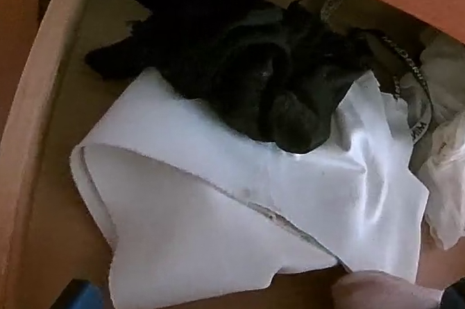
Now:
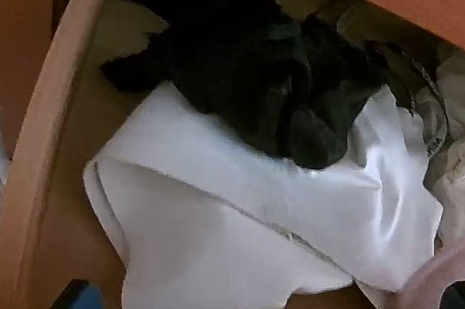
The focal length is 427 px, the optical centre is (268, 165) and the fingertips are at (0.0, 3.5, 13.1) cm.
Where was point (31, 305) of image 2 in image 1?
[22, 293]
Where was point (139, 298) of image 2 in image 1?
[126, 281]
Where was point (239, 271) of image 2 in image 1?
[224, 253]
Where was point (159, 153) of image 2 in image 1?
[144, 138]
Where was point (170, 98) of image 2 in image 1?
[153, 84]
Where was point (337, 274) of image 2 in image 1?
[322, 254]
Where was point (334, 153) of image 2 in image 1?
[317, 136]
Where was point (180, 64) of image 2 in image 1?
[163, 50]
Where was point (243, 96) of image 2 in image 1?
[225, 80]
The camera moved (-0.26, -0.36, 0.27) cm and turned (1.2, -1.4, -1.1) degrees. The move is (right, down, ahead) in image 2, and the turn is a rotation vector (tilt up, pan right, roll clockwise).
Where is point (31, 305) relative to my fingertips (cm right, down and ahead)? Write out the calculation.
In image 1: (22, 293)
Lens distortion: too large to triangulate
Depth by eye: about 15.8 cm
Right of the camera: about -10.3 cm
Down from the camera: about 6.1 cm
From the fingertips = (right, down, depth) - fingertips = (-10.3, 6.1, 15.8) - (0.0, 3.5, 13.1) = (-10.3, 2.6, 2.7) cm
Is that point where the fingertips would close? no
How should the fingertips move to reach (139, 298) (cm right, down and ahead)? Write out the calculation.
In image 1: (126, 281)
Lens distortion: too large to triangulate
Depth by eye: about 15.6 cm
Right of the camera: about -5.0 cm
Down from the camera: about 5.2 cm
From the fingertips = (right, down, depth) - fingertips = (-5.0, 5.2, 15.6) - (0.0, 3.5, 13.1) = (-5.0, 1.7, 2.5) cm
Is that point where the fingertips would close? no
